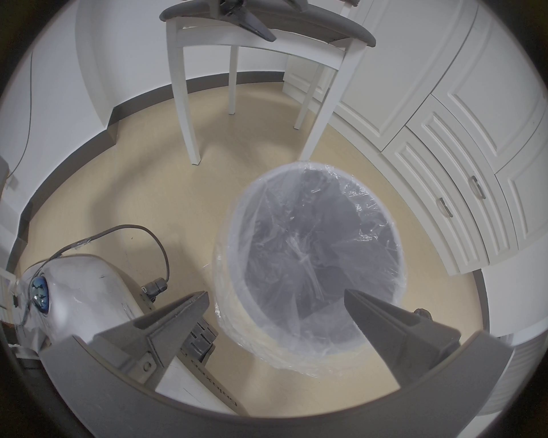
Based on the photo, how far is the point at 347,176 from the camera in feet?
0.64

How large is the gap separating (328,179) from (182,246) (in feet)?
1.17

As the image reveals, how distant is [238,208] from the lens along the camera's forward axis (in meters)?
0.14

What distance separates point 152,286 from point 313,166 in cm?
31.8

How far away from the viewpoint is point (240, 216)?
0.14m

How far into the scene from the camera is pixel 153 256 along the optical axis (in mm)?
300

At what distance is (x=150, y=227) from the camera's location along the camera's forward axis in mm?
331

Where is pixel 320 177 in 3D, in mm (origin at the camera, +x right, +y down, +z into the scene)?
(64, -58, 197)

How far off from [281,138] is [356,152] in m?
0.41

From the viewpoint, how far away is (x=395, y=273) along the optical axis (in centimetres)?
16.3

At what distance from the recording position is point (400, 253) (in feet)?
0.54

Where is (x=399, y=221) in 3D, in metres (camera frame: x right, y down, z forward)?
(0.550, 0.013, 0.528)

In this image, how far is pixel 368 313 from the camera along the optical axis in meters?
0.06

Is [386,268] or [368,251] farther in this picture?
[368,251]

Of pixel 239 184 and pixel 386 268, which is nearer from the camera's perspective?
pixel 386 268

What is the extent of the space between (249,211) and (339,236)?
167 mm

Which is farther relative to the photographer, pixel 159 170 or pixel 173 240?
pixel 159 170

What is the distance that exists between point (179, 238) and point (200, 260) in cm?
8.3

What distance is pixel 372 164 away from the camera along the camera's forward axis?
0.66m

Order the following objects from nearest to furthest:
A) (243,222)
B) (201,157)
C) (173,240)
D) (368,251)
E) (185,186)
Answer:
(243,222) → (368,251) → (173,240) → (185,186) → (201,157)

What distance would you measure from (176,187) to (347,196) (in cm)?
45.2

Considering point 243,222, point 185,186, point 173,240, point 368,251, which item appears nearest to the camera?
point 243,222

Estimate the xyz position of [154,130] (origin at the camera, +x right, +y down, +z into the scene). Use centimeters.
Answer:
(-54.3, -40.4, 48.7)
